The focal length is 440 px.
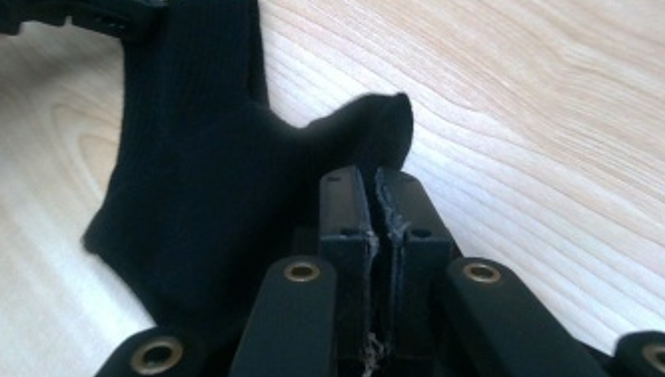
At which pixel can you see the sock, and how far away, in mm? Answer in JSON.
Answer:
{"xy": [202, 174], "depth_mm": 186}

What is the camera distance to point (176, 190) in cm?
18.5

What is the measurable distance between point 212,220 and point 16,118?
0.129 m

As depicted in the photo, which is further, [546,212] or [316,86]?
[316,86]

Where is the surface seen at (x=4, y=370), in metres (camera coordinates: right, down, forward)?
(-0.127, 0.071, 0.165)

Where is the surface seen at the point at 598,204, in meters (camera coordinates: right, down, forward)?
(0.106, 0.006, 0.175)

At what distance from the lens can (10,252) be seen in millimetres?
186

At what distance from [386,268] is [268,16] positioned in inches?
7.30

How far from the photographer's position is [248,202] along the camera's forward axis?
0.582ft

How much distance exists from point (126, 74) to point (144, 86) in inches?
0.67

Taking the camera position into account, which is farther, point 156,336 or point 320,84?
point 320,84

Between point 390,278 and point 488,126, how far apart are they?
13.0 centimetres

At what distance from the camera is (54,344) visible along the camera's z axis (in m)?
0.168

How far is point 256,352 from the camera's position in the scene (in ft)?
0.182

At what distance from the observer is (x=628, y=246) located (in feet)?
0.547

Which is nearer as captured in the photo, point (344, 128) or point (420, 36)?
point (344, 128)

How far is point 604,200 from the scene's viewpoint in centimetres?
17.5

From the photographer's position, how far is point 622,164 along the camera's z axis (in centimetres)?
18.1
